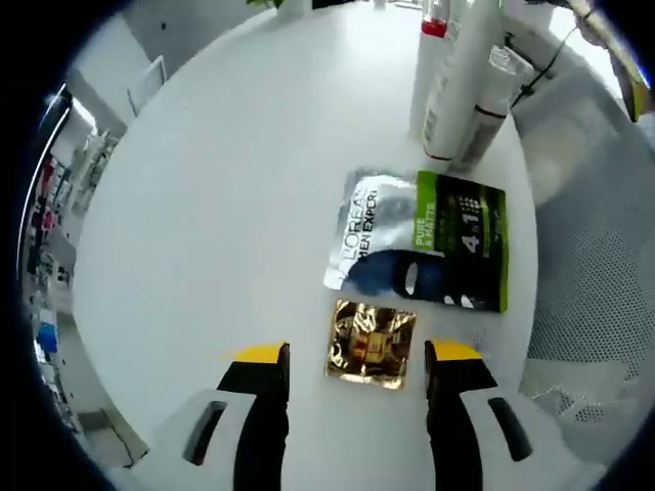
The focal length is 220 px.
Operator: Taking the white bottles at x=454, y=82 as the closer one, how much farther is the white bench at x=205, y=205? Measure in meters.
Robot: about 0.123 meters
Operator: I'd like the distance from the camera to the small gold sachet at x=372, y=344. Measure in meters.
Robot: about 0.153 meters
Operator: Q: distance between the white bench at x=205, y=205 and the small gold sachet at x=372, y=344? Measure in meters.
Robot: about 0.226 meters
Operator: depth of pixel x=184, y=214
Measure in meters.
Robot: about 0.206 meters
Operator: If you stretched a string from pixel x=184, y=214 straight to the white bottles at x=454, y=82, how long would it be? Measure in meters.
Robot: about 0.291 meters
